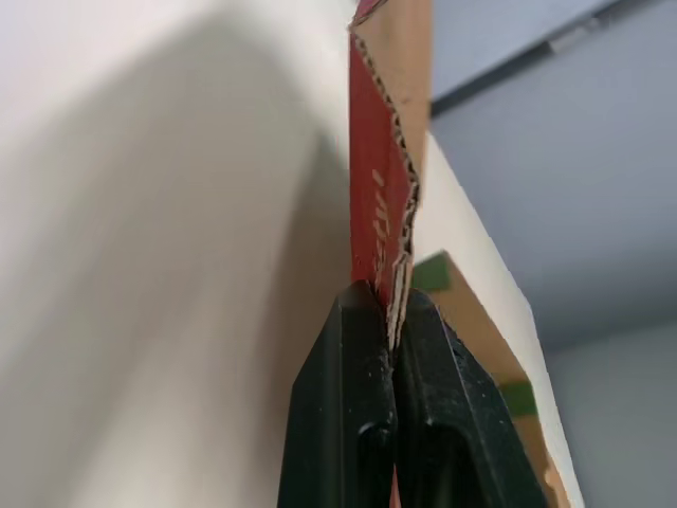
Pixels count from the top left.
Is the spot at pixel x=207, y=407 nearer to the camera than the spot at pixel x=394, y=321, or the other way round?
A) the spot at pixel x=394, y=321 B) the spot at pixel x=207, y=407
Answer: A)
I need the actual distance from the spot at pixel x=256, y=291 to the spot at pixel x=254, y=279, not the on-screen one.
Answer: 0.006 meters
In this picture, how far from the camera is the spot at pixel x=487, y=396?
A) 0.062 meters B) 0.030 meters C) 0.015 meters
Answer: A)
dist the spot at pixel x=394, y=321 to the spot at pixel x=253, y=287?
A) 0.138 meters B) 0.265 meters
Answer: A)
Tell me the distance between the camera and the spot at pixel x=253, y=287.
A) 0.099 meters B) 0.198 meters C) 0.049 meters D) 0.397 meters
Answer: B)
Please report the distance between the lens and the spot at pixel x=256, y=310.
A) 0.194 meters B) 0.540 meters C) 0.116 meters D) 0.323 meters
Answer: A)
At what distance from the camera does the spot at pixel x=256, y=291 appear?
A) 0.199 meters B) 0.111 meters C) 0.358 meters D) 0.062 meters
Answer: A)
